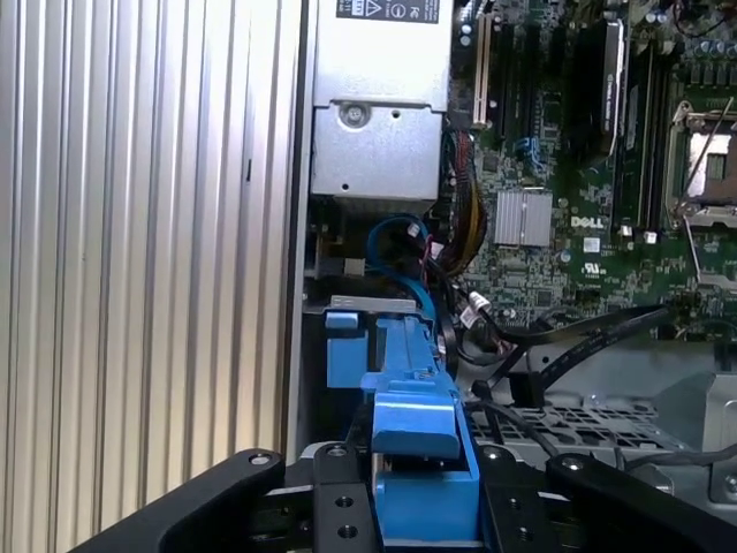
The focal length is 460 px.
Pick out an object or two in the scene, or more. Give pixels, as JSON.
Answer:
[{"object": "blue wire", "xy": [374, 244]}]

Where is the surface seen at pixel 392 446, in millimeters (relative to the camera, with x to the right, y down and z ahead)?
(5, 38, 103)

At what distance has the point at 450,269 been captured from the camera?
1.013 ft

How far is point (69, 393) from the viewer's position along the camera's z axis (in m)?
0.394

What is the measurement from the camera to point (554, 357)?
0.384 m

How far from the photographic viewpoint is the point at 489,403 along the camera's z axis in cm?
31.0

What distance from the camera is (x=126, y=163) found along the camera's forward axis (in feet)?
1.273

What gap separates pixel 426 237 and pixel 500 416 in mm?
130

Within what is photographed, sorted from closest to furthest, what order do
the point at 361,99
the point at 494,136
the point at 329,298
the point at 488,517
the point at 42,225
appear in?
1. the point at 488,517
2. the point at 361,99
3. the point at 329,298
4. the point at 494,136
5. the point at 42,225

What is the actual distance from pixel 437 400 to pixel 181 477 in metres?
0.369

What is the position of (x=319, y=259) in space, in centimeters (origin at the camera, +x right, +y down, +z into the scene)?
(-2.7, -1.2, 24.8)

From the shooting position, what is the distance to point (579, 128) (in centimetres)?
32.1

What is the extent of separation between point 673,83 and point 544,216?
14.7cm

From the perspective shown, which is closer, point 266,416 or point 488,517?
point 488,517

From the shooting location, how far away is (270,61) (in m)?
0.388

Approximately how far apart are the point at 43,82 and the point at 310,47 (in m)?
0.310

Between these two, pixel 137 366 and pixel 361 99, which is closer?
pixel 361 99

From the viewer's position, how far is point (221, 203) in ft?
1.280
